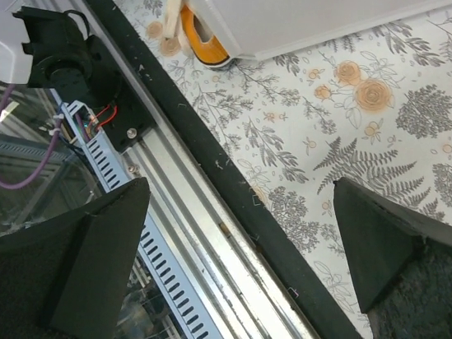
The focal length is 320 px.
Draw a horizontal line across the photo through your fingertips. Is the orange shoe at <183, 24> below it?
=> No.
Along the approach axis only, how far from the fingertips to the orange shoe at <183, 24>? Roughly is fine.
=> Counting only the direction the gripper points, the orange shoe at <183, 24> is ahead of the jaw tips by 30 cm.
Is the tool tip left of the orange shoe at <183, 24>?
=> No.
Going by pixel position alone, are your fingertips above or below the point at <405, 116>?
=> The fingertips appear below the point at <405, 116> in the frame.
